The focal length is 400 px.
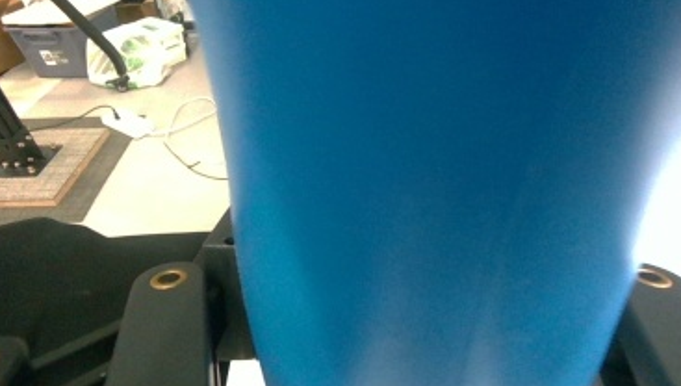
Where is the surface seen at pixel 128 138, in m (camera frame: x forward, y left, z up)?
(2.112, 1.104, 0.287)

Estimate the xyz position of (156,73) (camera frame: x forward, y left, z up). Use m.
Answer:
(3.011, 1.374, 0.898)

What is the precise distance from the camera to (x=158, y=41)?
3137mm

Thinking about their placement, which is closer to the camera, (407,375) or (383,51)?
(383,51)

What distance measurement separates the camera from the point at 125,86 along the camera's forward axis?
9.057 feet

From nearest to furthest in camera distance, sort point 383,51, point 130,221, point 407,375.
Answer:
point 383,51, point 407,375, point 130,221

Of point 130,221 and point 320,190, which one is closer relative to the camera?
point 320,190

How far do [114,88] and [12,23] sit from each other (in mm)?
908

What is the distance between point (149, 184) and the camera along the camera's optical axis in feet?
5.815

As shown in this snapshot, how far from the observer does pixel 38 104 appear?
255.1 cm

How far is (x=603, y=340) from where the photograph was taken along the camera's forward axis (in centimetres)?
6.5

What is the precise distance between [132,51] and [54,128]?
1.103 metres

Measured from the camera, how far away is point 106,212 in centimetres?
165.6

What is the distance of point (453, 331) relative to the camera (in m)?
0.056

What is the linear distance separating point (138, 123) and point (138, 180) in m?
0.579

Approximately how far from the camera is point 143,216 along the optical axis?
1613 millimetres

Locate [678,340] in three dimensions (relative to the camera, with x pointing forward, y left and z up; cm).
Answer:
(6.0, -5.1, -2.2)

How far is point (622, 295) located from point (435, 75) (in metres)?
0.048

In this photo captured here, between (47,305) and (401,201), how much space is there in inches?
15.65

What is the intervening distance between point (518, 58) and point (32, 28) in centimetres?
368.2

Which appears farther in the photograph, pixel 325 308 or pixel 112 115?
pixel 112 115

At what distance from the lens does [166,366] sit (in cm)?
5.7

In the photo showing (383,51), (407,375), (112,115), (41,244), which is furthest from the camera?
(112,115)
